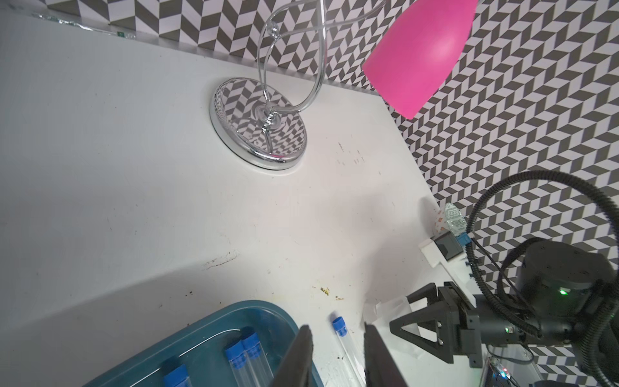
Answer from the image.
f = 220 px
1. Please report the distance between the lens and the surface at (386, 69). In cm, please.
Approx. 23 cm
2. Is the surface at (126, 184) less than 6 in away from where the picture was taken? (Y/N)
N
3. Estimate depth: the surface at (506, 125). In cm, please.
Approx. 54 cm
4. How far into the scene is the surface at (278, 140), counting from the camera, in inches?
Approx. 13 in
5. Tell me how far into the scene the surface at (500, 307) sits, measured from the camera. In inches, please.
Approx. 10 in
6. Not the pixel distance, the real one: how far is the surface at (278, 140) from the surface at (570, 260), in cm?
Approx. 37 cm
